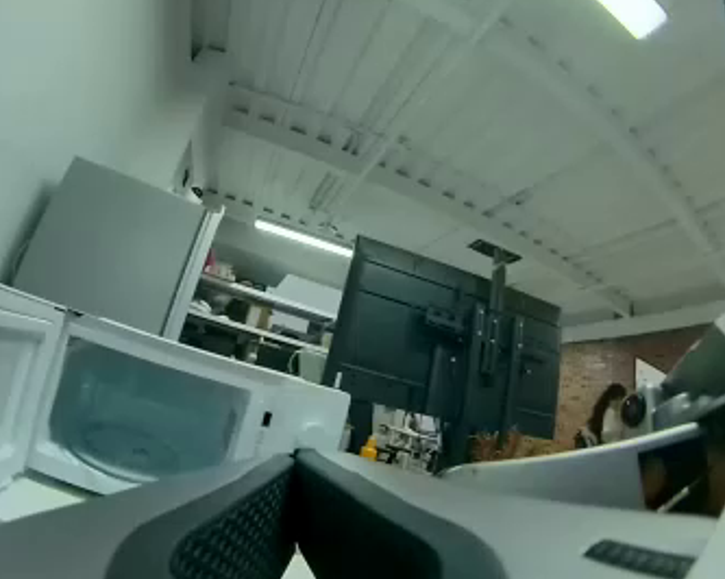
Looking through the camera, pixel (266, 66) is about 1.95 m away.
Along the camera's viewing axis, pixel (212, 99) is 1.82 m out.
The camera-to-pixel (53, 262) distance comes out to 0.70 m.
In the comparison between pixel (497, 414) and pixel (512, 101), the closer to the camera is pixel (497, 414).
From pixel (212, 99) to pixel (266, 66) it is 0.46 m.
